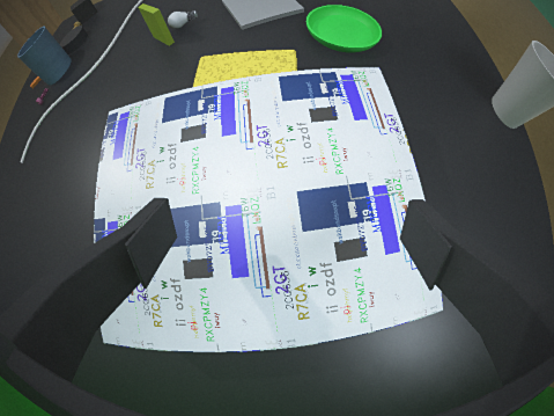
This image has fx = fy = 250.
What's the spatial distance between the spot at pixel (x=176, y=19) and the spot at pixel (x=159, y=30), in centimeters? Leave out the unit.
3.4
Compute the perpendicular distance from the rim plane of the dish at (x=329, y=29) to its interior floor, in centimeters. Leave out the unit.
1.3
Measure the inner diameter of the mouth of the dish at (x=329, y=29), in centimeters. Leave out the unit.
9.1
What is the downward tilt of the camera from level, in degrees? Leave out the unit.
77
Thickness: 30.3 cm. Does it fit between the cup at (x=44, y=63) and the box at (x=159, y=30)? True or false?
False.
